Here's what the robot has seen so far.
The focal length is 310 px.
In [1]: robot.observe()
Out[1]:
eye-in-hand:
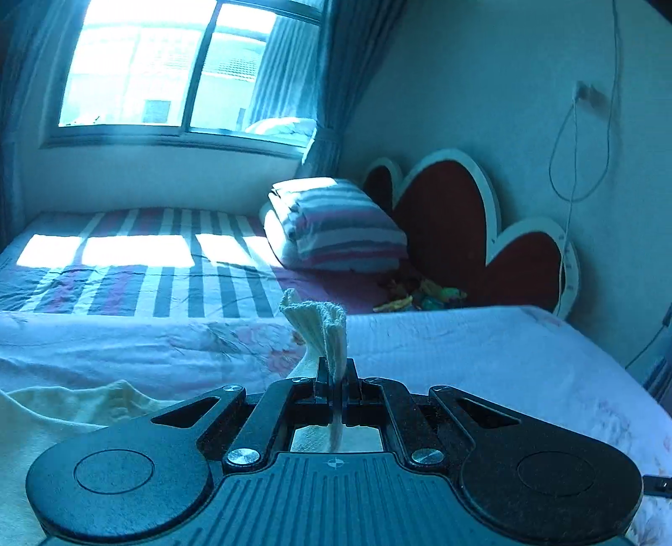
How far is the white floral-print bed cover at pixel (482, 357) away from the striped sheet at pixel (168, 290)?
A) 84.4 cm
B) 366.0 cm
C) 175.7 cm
A) 84.4 cm
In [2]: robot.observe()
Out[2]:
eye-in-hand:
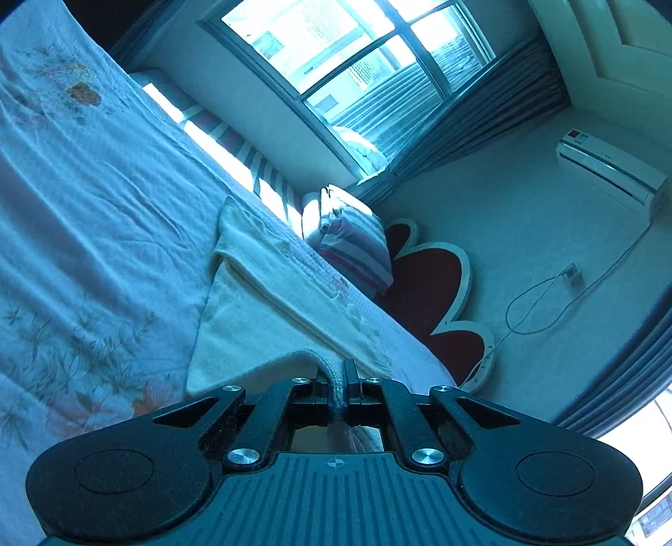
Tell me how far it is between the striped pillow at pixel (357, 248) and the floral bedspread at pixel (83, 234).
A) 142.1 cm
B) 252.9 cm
A) 142.1 cm
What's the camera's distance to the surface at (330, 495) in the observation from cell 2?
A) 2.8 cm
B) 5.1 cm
B) 5.1 cm
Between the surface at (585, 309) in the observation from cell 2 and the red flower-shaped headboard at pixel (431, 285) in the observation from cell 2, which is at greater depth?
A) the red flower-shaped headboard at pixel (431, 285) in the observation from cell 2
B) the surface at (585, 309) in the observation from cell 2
A) the red flower-shaped headboard at pixel (431, 285) in the observation from cell 2
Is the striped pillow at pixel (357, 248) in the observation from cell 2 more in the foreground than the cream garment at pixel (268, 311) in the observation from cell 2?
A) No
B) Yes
A) No
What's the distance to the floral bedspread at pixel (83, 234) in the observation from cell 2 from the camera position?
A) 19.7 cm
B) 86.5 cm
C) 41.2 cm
A) 19.7 cm
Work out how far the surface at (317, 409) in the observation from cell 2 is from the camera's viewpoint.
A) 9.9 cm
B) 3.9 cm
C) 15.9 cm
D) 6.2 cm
A) 9.9 cm
